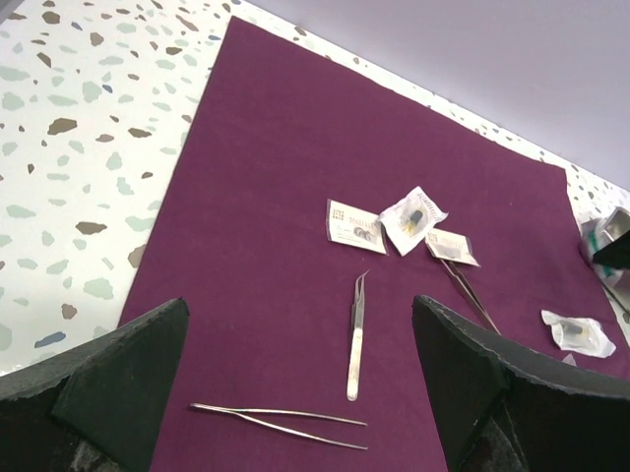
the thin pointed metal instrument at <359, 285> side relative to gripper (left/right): Right.
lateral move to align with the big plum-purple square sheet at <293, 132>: Left: 0.021 m.
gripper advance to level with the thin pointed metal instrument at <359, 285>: 0.129 m.
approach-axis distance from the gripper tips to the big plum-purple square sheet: 0.299 m.
